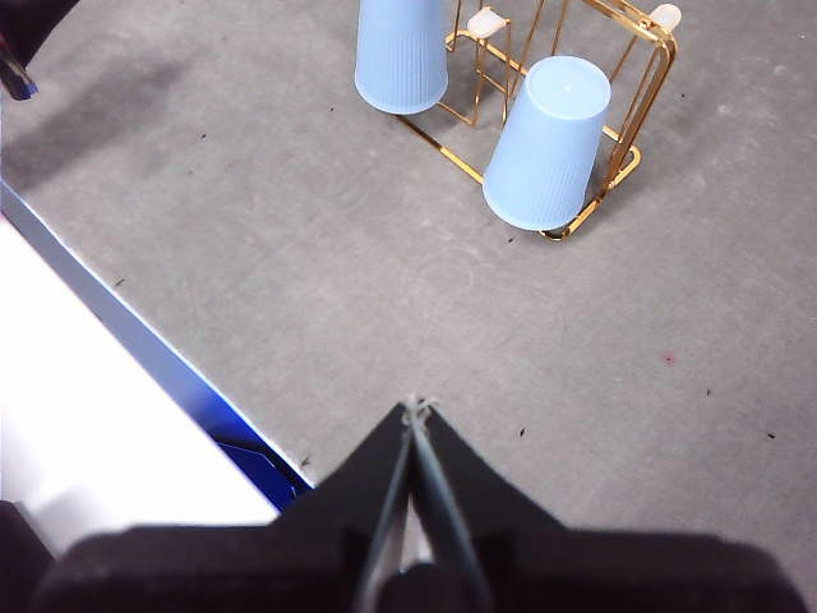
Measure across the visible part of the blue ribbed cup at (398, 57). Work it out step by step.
True size ≈ 7.3 cm
Edges: (356, 57), (446, 57)
Size in the image = 446 - 356 = 90 px
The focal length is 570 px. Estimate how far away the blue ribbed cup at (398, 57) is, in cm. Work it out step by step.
Distance from the camera = focal length × true size / size in the image = 570 × 7.3 / 90 = 46.2 cm
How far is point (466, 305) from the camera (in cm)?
47.2
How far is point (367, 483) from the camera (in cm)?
9.1
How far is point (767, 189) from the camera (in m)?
0.518
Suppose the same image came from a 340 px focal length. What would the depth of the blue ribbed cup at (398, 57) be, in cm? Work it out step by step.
Distance from the camera = focal length × true size / size in the image = 340 × 7.3 / 90 = 27.6 cm
